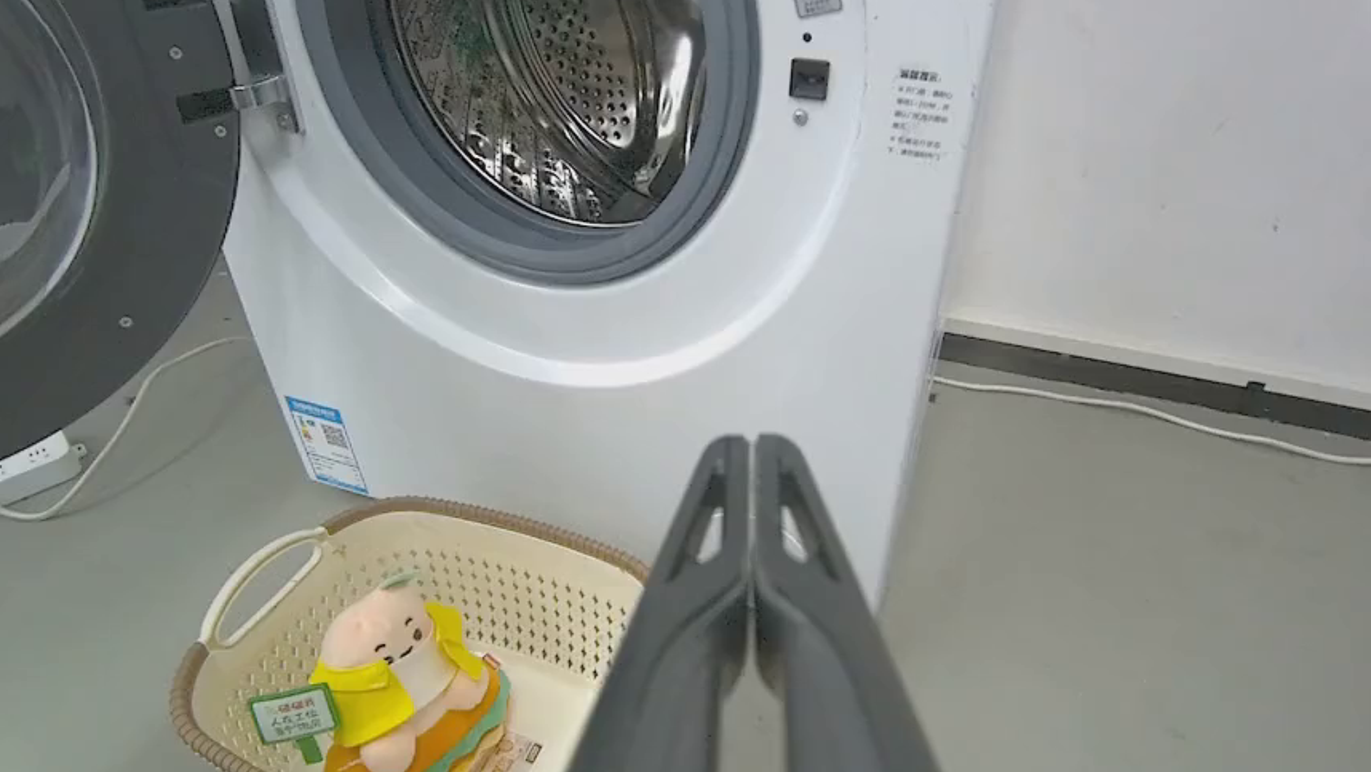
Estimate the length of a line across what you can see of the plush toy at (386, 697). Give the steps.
Actual span ≈ 13.3 cm
Endpoints: (319, 653), (474, 755)
Span in the image = √((474 - 319)² + (755 - 653)²) = 186 px
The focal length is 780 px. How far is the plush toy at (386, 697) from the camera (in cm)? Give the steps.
Depth = focal length · actual span / span in the image = 780 · 13.3 / 186 = 55.8 cm
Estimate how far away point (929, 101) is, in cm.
42.0
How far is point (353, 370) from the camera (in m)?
0.706
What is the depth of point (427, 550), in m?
0.645
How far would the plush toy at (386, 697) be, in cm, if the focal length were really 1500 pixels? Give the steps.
Depth = focal length · actual span / span in the image = 1500 · 13.3 / 186 = 107.3 cm
